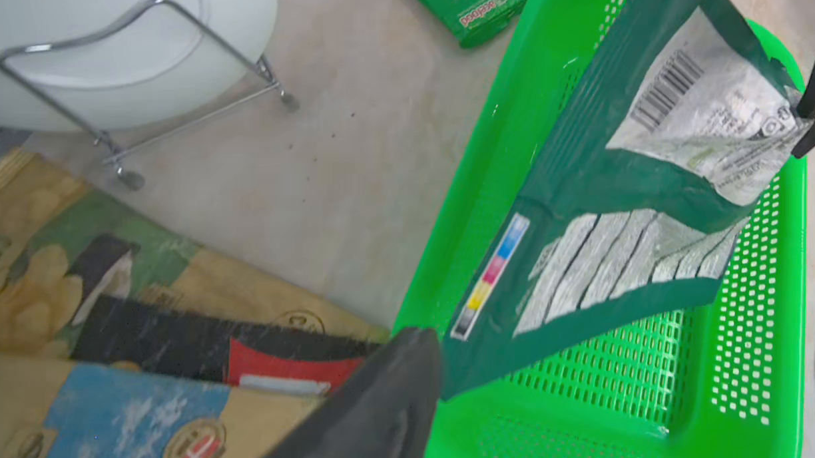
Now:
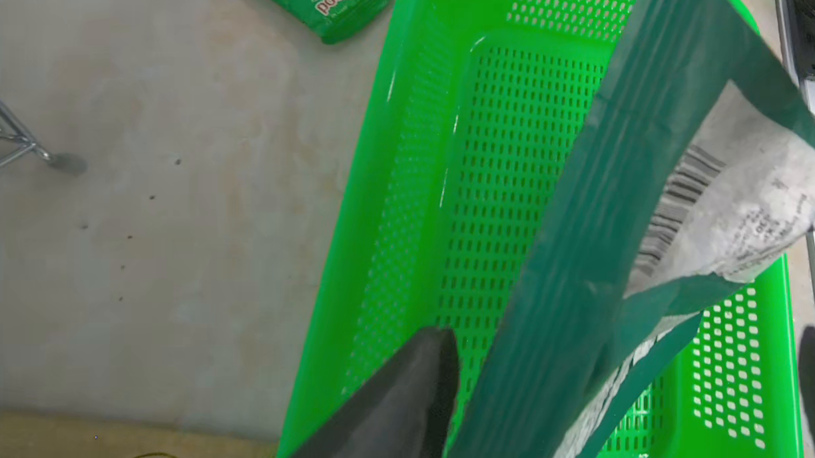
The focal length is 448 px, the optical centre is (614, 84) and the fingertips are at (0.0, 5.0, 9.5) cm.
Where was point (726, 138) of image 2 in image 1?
[704, 53]
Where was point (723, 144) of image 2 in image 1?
[702, 57]
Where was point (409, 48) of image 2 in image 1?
[524, 51]
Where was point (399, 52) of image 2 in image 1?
[516, 56]
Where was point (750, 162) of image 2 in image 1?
[721, 75]
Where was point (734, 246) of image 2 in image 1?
[706, 128]
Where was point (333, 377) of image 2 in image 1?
[432, 294]
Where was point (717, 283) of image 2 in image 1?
[711, 195]
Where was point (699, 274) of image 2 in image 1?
[693, 166]
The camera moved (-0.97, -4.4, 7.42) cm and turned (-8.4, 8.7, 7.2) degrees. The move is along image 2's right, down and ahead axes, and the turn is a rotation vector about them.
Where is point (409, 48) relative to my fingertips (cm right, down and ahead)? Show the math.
Same point in image 1: (524, 51)
Lens distortion: small
With the camera's turn undone = (524, 51) rotated by (8.4, -8.7, -7.2) degrees = (440, -2)
Shift in y = -2 - 48 = -50 px
Pixels from centre = -2 - 84 = -86 px
Depth = (focal length * move down - pixels from centre * move ahead) / shift = (448 * (-4.4) - (-86) * 7.42) / (-50) = (-1971.2 - (-638.12)) / (-50) = -1333.08 / (-50) = 26.7 cm
Right of the camera = (x - centre x) * depth / focal length = (409 - 614) * 26.7 / 448 = -12.2 cm
Down from the camera = (y - centre y) * depth / focal length = (48 - 84) * 26.7 / 448 = -2.1 cm
From the fingertips = (right, down, depth) - fingertips = (-12.2, -2.1, 26.7) - (0.0, 5.0, 9.5) = (-12.2, -7.1, 17.2) cm
If I closed now, would that point be between the fingertips? no
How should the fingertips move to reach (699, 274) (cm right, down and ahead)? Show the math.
Same point in image 1: (693, 166)
Lens distortion: small
With the camera's turn undone = (693, 166) rotated by (8.4, -8.7, -7.2) degrees = (629, 93)
Shift in y = 93 - 274 = -181 px
Pixels from centre = 93 - 84 = 9 px
Depth = (focal length * move down - pixels from centre * move ahead) / shift = (448 * (-4.4) - 9 * 7.42) / (-181) = (-1971.2 - 66.78) / (-181) = -2037.98 / (-181) = 11.3 cm
Right of the camera: about 2.1 cm
Down from the camera: about 4.5 cm
From the fingertips = (right, down, depth) - fingertips = (2.1, 4.5, 11.3) - (0.0, 5.0, 9.5) = (2.1, -0.5, 1.8) cm
If I closed now, would that point be between the fingertips? no
